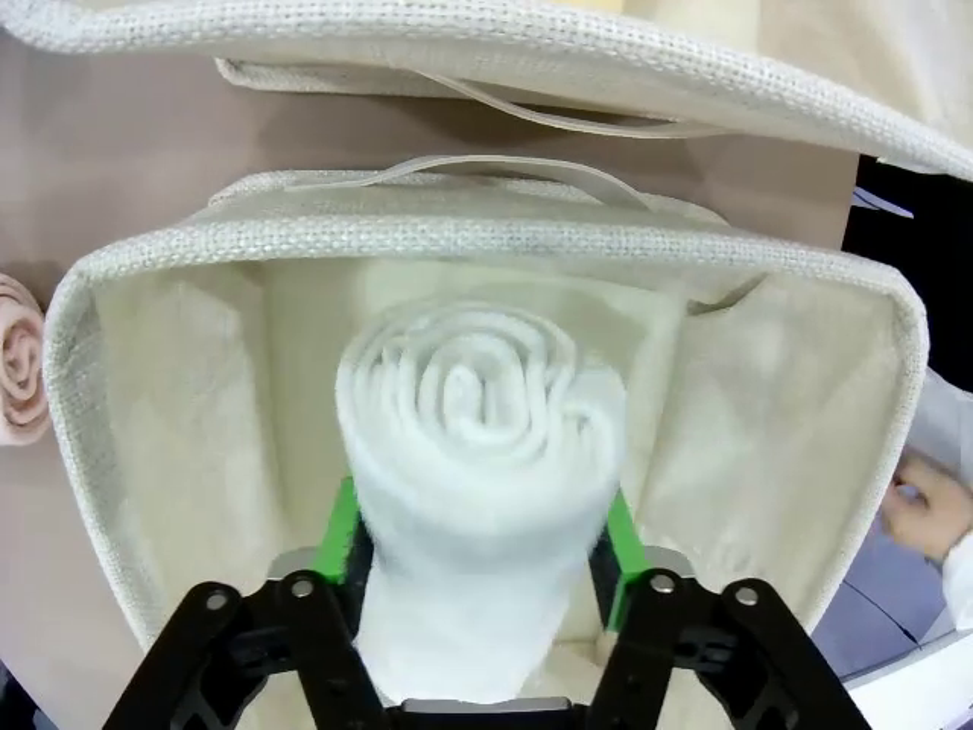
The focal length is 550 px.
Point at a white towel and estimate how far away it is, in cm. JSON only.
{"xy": [479, 457], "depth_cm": 10.4}
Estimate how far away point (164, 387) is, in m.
0.142
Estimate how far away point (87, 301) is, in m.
0.092
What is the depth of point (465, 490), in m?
0.104
